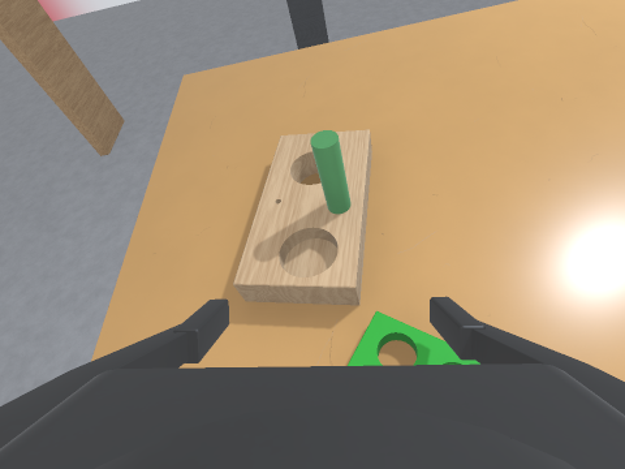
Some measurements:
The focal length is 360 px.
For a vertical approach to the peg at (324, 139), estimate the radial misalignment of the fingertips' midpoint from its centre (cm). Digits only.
8

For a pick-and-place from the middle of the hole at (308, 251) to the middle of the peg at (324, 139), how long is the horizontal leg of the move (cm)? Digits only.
4

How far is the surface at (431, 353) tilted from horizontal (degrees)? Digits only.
0

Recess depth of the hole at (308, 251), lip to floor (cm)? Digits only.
1

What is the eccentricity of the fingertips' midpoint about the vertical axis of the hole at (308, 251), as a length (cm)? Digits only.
5

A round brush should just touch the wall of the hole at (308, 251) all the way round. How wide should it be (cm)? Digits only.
3

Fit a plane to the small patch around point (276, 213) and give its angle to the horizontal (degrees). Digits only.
0

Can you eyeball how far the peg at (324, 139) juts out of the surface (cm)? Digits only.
5

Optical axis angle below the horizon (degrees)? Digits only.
50

